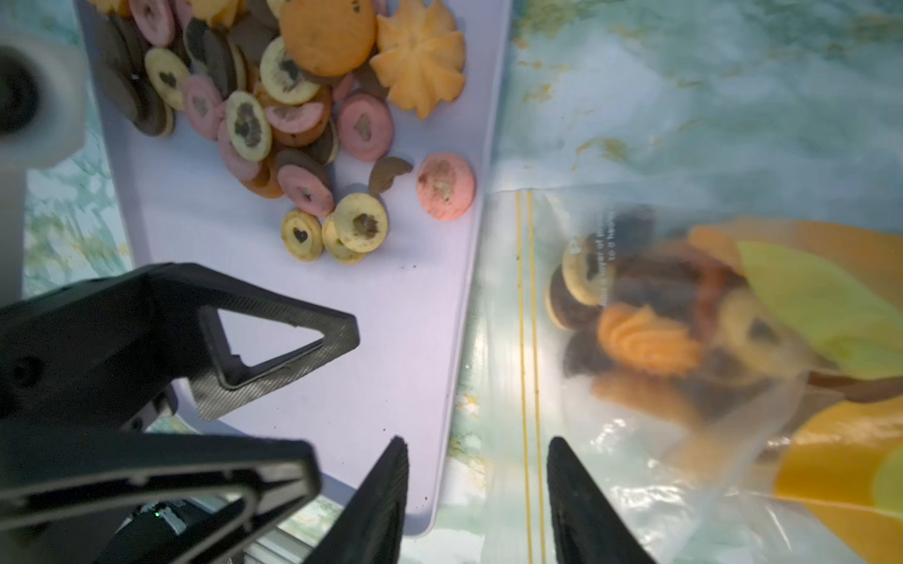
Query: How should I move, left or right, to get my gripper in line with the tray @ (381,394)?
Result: left
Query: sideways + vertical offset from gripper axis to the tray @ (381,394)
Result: 2.4 inches left, 3.0 inches down
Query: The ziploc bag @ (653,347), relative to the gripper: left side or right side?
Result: right
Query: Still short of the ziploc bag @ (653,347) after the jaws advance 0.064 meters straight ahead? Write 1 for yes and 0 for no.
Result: 0
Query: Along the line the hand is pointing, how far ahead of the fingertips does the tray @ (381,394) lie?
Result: roughly 3.8 inches
